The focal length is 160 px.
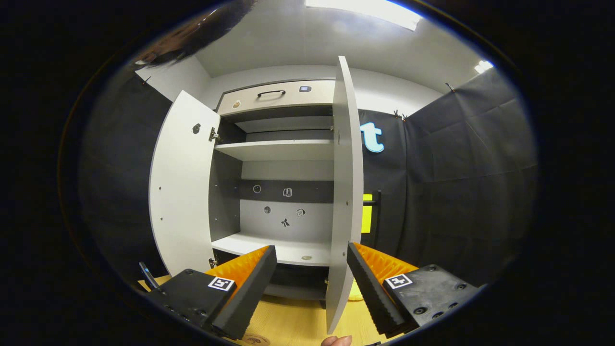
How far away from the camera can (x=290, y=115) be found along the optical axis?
23.33 inches

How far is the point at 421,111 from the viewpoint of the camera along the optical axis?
0.865 meters

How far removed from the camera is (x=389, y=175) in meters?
1.028

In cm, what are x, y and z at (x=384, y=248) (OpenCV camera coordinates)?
(58.2, 62.2, 95.3)

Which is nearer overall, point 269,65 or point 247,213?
point 247,213

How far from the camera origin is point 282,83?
21.20 inches

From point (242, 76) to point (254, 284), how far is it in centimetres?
208.7

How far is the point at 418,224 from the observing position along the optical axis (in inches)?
32.69

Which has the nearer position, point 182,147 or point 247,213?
point 182,147

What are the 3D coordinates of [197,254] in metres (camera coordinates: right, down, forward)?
(-0.398, 0.315, 0.375)

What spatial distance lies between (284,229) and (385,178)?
797mm

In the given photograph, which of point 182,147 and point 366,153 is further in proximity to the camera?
point 366,153

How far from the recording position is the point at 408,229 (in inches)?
35.94

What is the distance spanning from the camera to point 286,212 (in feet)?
2.441

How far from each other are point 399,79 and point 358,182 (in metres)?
2.135

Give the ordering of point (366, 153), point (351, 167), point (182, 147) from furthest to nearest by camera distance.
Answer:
point (366, 153) > point (182, 147) > point (351, 167)

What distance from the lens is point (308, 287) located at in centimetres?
49.2

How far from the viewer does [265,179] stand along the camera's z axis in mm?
780

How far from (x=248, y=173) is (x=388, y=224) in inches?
40.44

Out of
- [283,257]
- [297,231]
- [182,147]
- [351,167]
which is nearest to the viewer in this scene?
[351,167]

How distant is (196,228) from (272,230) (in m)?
0.408

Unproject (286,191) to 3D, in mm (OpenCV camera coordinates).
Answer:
(-108, 84, 758)

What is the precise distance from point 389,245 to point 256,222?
980 mm
